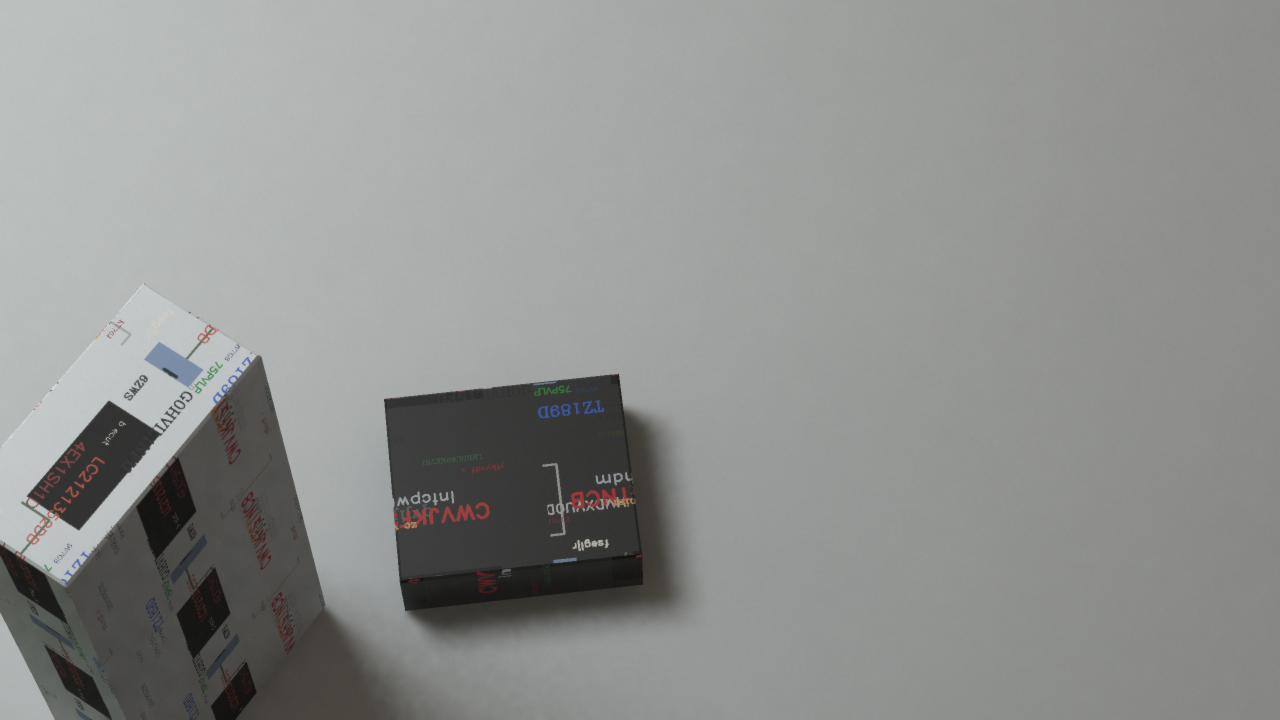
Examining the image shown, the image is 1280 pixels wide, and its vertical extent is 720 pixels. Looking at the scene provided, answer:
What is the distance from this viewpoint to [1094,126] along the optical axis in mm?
1022

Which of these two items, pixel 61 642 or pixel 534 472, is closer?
pixel 61 642

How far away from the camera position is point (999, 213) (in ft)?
3.298

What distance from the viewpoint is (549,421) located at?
3.092 feet

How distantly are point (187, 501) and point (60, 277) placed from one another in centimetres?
22.5

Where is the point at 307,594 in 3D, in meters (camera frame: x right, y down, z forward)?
(-0.104, 0.074, 0.917)

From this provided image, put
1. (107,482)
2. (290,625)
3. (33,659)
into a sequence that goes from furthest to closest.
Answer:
(290,625) → (33,659) → (107,482)

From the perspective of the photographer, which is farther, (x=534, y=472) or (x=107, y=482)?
(x=534, y=472)

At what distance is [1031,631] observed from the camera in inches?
36.71

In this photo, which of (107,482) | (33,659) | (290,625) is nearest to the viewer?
(107,482)

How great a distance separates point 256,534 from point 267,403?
0.060 metres

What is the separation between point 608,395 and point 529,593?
0.069 metres

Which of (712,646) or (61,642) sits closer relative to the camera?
(61,642)

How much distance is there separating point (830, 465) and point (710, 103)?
147 mm

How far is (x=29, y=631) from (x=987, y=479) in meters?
0.318

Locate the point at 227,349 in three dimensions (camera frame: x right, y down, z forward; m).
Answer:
(-0.111, -0.003, 0.787)

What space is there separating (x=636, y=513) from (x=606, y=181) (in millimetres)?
140

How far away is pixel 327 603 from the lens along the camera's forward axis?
0.939 metres

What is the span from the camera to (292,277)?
995 mm

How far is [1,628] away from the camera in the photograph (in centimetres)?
93.5

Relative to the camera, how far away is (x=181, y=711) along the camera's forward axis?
874 mm

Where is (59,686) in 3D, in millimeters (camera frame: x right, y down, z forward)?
(-171, 96, 859)

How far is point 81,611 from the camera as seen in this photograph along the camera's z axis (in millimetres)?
771
